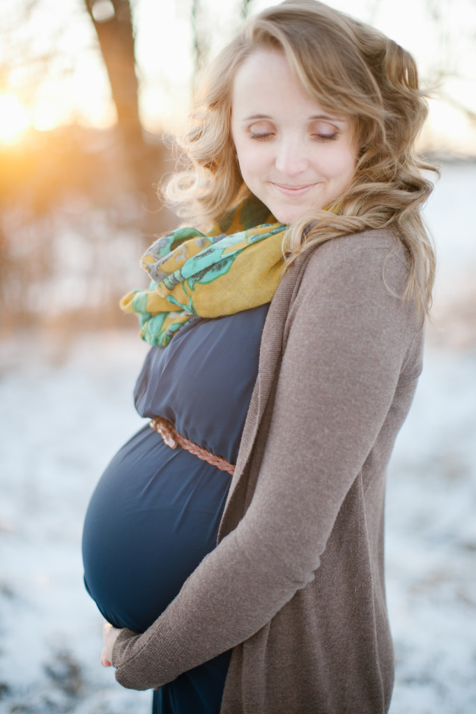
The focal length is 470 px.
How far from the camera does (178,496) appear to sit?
108 centimetres

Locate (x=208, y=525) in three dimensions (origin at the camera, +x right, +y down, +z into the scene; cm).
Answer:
(-6, 37, 103)

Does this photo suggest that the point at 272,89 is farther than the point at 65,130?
No

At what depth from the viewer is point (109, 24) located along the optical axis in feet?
8.11

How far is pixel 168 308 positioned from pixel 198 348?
244 millimetres

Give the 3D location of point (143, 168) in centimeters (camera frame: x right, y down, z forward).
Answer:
(-79, -158, 392)

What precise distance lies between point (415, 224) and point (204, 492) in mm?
719

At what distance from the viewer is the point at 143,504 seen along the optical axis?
112 centimetres

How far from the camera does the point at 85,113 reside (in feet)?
12.2

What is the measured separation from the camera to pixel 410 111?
3.36 feet

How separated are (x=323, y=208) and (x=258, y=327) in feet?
1.02

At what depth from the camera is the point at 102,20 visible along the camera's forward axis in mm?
2447

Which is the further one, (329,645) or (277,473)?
(329,645)

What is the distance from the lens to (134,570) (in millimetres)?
1098

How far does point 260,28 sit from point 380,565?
1363mm

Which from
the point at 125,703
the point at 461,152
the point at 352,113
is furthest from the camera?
the point at 461,152

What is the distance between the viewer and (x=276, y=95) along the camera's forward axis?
95 centimetres

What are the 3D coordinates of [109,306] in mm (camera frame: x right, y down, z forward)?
(-1688, -665, 6160)

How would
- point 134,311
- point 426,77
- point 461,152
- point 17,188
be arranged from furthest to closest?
1. point 17,188
2. point 461,152
3. point 426,77
4. point 134,311

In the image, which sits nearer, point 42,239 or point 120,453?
point 120,453

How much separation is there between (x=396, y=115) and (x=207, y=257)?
1.65 ft

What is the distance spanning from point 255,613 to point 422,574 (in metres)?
1.96

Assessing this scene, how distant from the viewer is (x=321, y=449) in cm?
75
